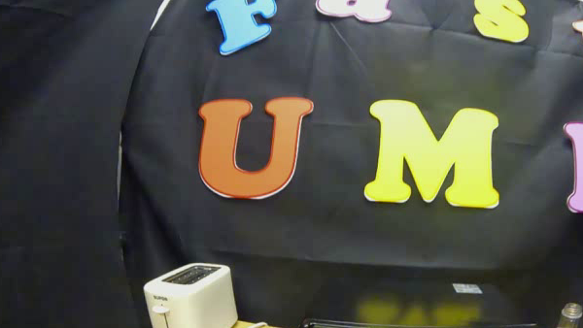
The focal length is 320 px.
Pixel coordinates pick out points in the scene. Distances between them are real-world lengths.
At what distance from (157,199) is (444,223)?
751mm

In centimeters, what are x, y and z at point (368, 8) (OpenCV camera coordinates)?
(19.1, -55.7, 82.8)

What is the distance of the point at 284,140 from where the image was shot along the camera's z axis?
771 millimetres

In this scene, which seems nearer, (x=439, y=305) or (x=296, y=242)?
(x=439, y=305)

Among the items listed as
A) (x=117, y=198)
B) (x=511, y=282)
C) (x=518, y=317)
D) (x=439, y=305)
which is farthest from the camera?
(x=117, y=198)

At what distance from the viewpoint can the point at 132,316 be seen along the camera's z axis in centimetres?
77.5

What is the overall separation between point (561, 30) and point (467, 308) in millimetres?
1051

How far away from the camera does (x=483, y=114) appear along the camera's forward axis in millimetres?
677

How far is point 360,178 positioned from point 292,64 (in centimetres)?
40.6

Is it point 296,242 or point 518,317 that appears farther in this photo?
point 296,242

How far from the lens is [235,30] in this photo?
0.90 metres

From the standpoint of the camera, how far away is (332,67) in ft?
2.63

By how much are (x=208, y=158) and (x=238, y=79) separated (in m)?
0.26

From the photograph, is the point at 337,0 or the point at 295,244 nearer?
the point at 295,244

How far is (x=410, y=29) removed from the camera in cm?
77.7

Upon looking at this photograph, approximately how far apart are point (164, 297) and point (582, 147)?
1.05 metres

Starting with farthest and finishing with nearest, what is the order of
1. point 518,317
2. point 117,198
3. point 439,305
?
point 117,198, point 439,305, point 518,317

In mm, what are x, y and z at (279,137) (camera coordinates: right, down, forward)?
(-32, -76, 776)

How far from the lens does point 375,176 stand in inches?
27.90

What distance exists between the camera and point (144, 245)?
2.673 ft

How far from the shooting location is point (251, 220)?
2.435 feet

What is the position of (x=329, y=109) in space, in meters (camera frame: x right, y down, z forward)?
(0.090, -0.158, 0.772)

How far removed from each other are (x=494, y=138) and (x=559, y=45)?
1.654ft
